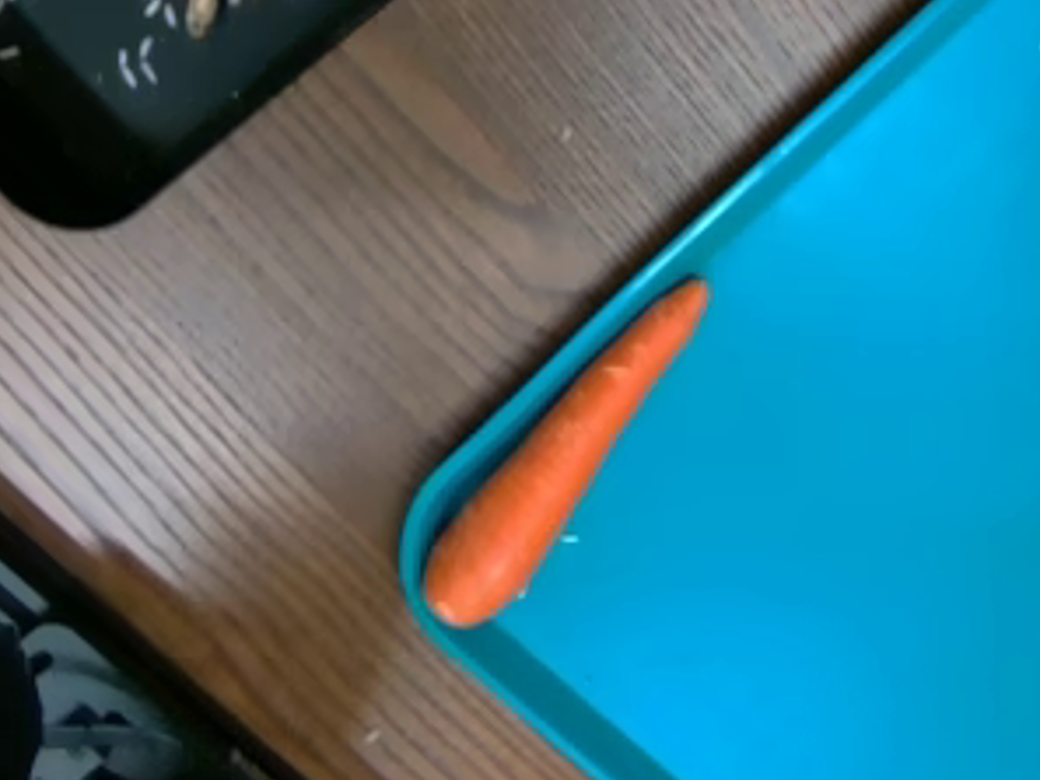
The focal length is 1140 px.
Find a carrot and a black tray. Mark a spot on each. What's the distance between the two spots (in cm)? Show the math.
Carrot: at (491, 547), depth ≈ 36.0 cm
Black tray: at (78, 141), depth ≈ 34.2 cm
Offset in the image plane ≈ 17.7 cm
Depth offset = 36.0 - 34.2 = 1.8 cm
Straight-line distance = sqrt(offset in the image plane^2 + depth offset^2) = sqrt(17.7^2 + 1.8^2) = 17.8 cm
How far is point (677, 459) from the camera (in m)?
0.383
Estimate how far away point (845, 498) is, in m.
0.391
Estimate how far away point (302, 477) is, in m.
0.377
